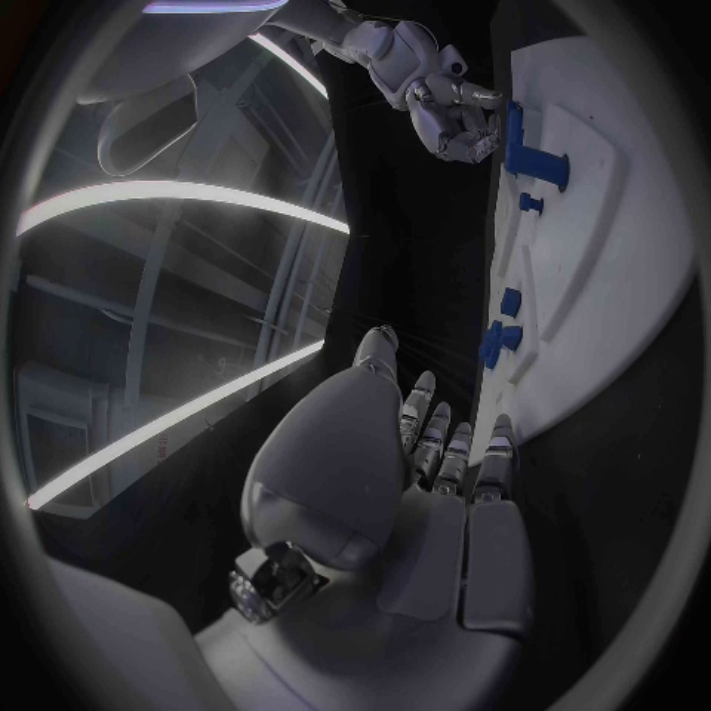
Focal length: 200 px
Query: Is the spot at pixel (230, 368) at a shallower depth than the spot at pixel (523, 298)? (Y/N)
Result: N
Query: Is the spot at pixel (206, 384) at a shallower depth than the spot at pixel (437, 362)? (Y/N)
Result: N
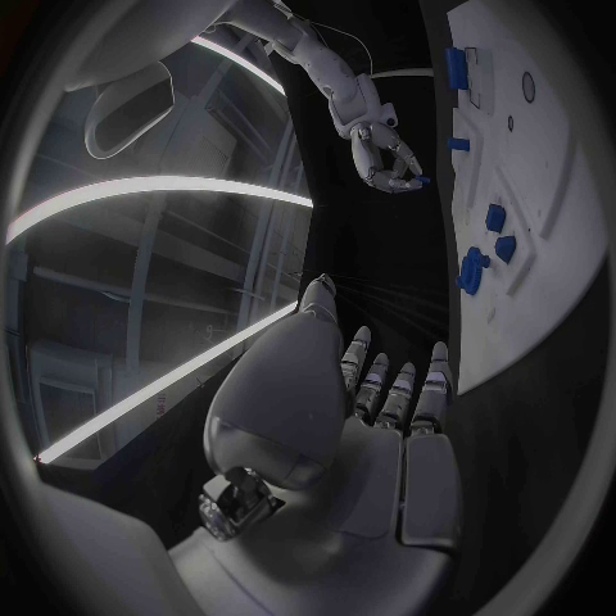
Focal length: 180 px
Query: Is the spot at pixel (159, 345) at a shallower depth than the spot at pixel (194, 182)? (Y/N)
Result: N
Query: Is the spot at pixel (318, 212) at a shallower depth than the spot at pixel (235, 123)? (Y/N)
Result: Y
